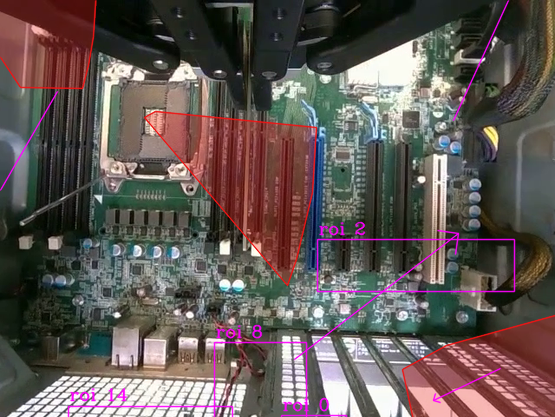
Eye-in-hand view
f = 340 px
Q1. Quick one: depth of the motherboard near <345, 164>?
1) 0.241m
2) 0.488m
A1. 1) 0.241m

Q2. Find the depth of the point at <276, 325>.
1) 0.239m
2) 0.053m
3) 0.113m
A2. 1) 0.239m

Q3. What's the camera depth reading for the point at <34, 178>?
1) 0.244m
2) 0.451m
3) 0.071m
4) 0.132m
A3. 1) 0.244m

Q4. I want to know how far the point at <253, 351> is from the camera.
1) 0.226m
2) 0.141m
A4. 1) 0.226m

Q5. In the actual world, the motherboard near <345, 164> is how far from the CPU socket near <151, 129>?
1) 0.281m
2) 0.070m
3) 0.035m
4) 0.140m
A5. 4) 0.140m

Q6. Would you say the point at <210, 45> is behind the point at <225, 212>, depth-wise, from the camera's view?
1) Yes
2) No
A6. 2) No

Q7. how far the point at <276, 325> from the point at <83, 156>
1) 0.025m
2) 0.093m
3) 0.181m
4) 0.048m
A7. 3) 0.181m

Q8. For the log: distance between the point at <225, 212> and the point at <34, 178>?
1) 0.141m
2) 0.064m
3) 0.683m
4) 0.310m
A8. 1) 0.141m

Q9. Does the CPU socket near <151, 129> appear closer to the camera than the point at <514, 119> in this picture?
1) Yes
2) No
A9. 2) No

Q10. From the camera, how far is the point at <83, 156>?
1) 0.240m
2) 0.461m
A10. 1) 0.240m

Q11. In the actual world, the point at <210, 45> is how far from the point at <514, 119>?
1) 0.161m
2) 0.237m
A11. 1) 0.161m

